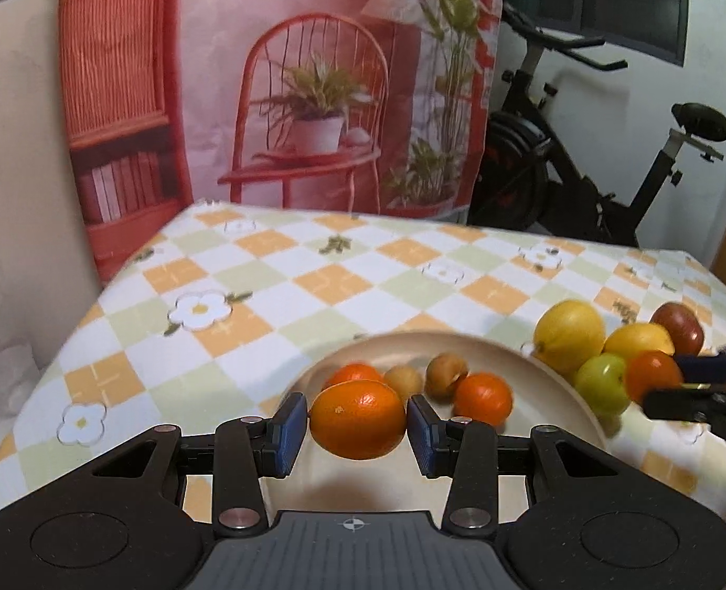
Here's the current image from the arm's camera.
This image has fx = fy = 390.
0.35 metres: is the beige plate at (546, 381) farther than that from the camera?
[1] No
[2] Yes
[1]
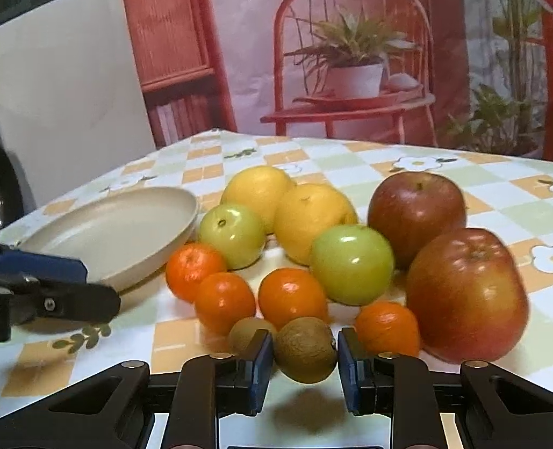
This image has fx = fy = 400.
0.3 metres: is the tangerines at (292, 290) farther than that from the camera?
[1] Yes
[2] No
[2]
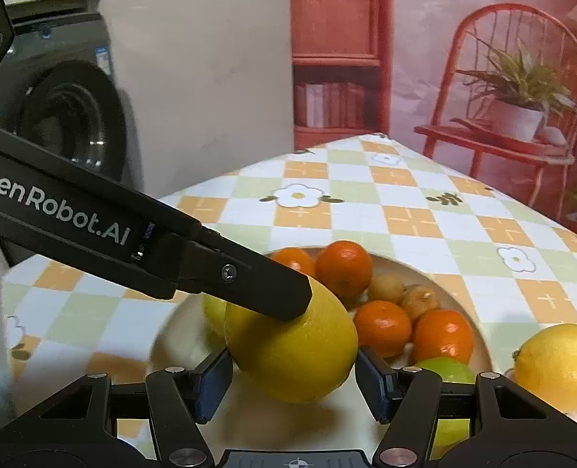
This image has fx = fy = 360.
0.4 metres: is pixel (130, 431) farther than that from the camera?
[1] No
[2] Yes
[1]
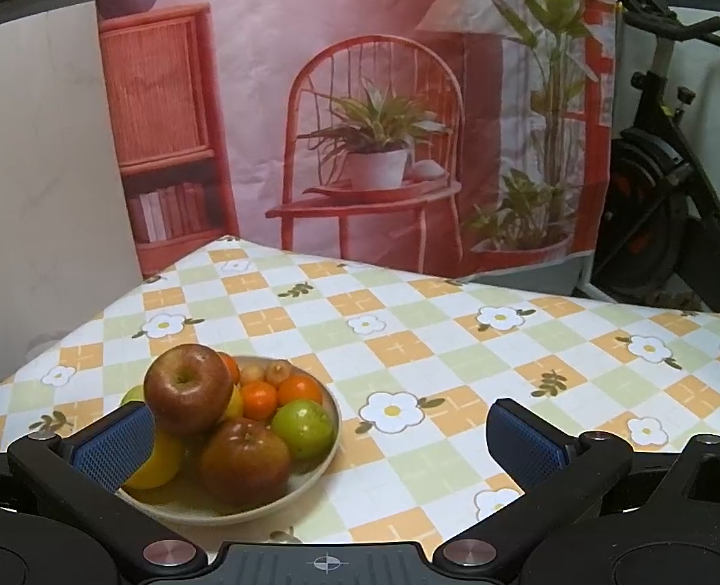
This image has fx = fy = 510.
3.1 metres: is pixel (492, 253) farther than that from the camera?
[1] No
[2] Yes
[1]
